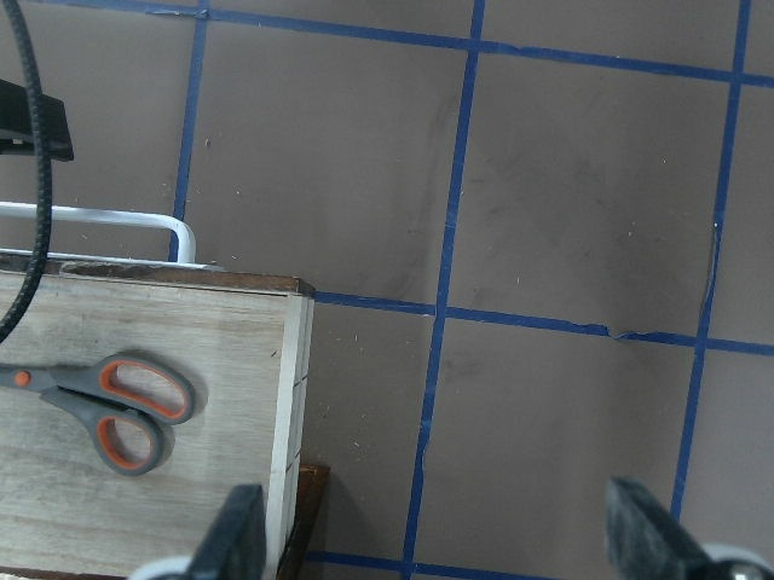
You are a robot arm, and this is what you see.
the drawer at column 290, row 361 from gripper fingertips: 197 mm
